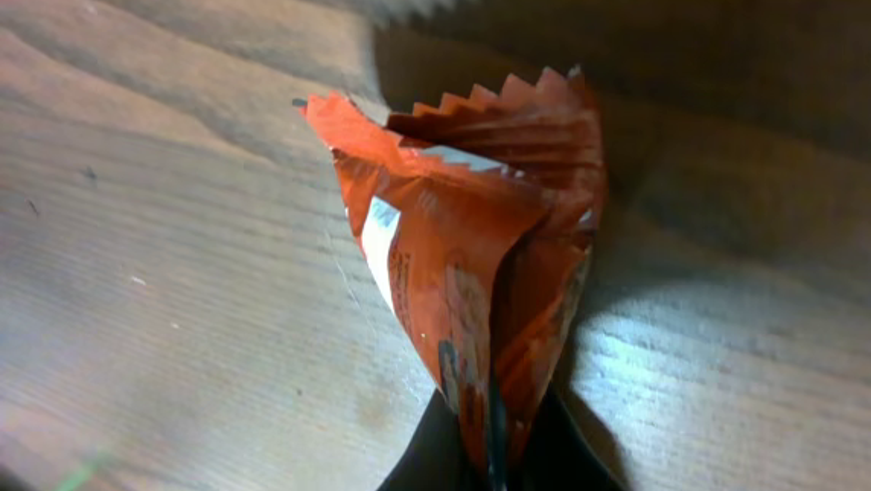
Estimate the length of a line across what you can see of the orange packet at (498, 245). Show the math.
Actual size ≈ 3.9 cm
Opposite edges: (383, 292), (600, 205)
Apparent size = √((600 - 383)² + (292 - 205)²) = 234 px
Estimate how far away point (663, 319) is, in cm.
9.1
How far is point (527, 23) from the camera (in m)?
0.073
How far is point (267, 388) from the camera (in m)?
0.154
